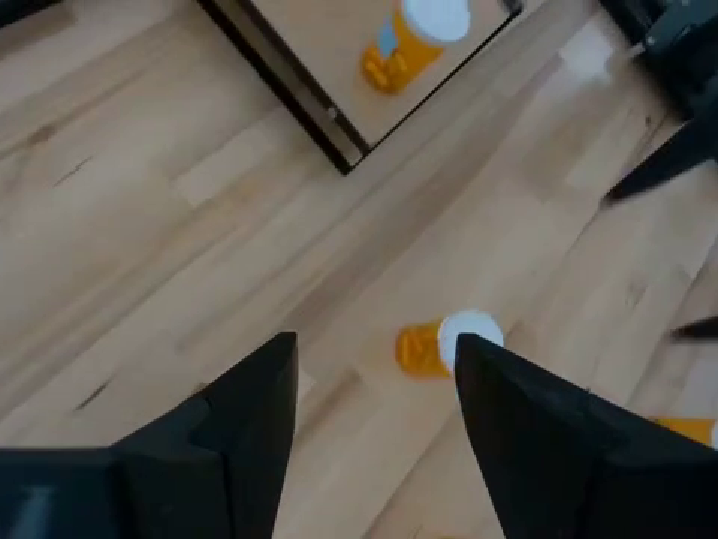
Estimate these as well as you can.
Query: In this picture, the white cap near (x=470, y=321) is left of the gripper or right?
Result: right
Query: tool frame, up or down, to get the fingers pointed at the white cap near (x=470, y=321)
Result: down
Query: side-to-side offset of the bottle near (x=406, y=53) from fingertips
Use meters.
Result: right 0.031 meters
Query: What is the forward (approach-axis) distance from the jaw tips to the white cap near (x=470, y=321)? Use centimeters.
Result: 17.8 centimeters
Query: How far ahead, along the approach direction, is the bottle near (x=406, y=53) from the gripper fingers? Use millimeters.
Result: 232 millimeters
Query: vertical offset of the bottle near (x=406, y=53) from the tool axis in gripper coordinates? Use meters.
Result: up 0.082 meters
